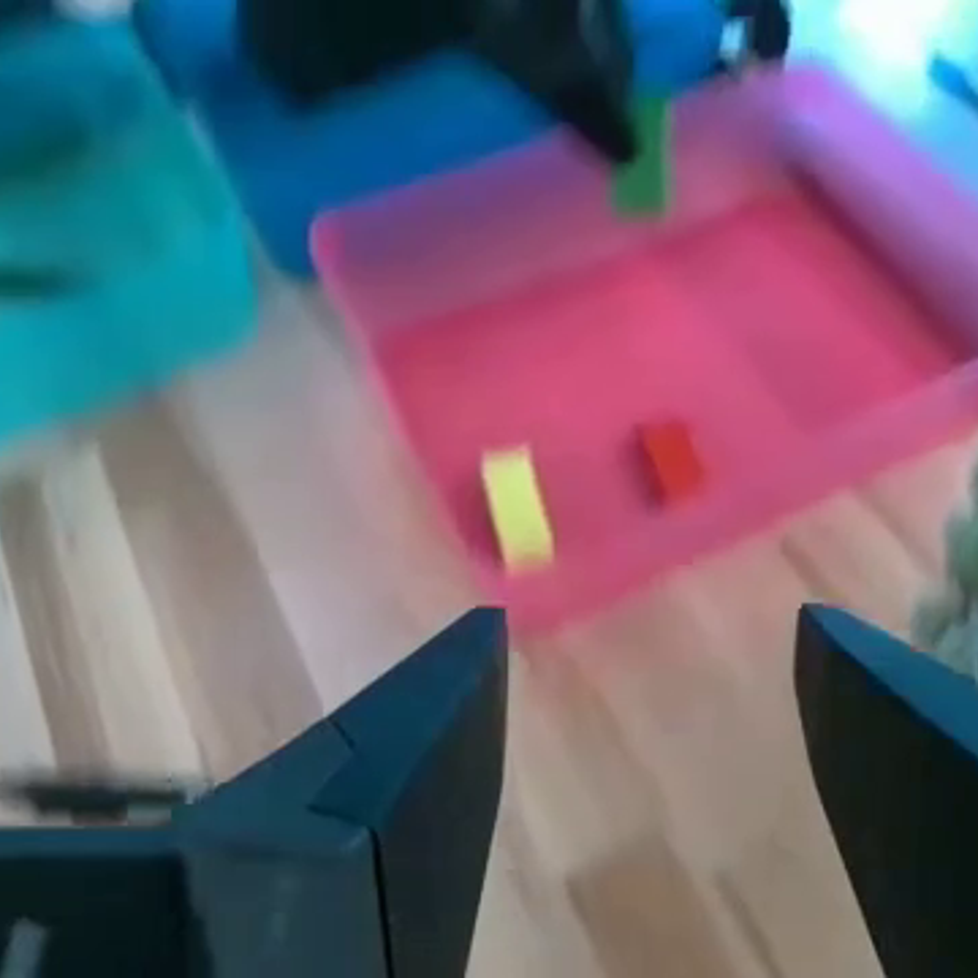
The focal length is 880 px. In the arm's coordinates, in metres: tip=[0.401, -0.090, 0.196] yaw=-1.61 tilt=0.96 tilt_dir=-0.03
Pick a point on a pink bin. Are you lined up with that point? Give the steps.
Pink bin: at (886, 300)
Going straight down, the gripper lands at: (621, 918)
Error right in the image ≈ 0.133 m
Error up in the image ≈ 0.268 m
Image right, in the arm's axes = (cos(yaw), sin(yaw)) = (cos(-1.61), sin(-1.61)) = (-0.039, -0.999)
Image up, in the arm's axes = (-sin(yaw), cos(yaw)) = (0.999, -0.039)
Move = error right × image right + error up × image up = 0.133 × (-0.039, -0.999) + 0.268 × (0.999, -0.039) = (0.263, -0.143) m
Goal = tip + move = (0.401, -0.090) + (0.263, -0.143) = (0.664, -0.233) m
Length of the move = √(0.263² + (-0.143)²) = 0.299 m
Lined up (within 0.02 m)? 0.299 ≥ 0.02, so no
